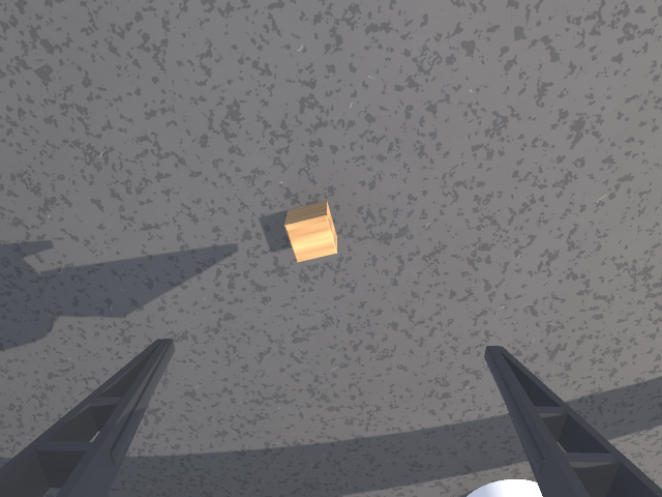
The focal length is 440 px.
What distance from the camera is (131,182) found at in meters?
0.247

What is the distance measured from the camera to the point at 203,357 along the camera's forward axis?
0.303 m

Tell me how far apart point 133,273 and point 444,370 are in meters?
0.217

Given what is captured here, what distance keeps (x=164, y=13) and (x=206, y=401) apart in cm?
25.0

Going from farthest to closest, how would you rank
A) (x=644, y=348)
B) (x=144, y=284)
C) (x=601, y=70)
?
1. (x=644, y=348)
2. (x=144, y=284)
3. (x=601, y=70)

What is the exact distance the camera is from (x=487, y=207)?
25.4cm

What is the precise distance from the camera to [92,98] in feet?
0.744

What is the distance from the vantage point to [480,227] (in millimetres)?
259

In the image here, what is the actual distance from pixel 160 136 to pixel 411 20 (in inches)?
5.56

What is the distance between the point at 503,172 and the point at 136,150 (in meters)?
0.203

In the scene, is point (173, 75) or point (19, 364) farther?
point (19, 364)

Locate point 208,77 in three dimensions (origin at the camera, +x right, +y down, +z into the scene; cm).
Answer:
(-6.2, -8.7, 22.2)

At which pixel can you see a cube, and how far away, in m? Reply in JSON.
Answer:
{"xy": [311, 231], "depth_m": 0.235}

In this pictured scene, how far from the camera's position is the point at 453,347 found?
0.299 metres

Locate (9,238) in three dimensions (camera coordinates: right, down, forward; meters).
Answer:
(-0.192, -0.006, 0.262)

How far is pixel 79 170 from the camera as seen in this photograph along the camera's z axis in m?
0.244

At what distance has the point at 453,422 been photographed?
33.1 centimetres

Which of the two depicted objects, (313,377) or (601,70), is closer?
(601,70)
